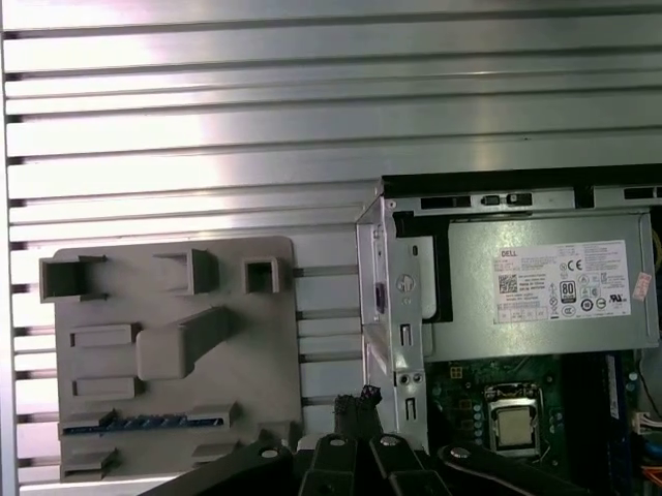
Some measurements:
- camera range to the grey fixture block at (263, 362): 372 millimeters
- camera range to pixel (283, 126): 385 millimeters
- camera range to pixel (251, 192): 382 millimeters
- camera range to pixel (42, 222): 379 millimeters
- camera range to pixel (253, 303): 373 millimeters
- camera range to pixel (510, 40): 392 millimeters
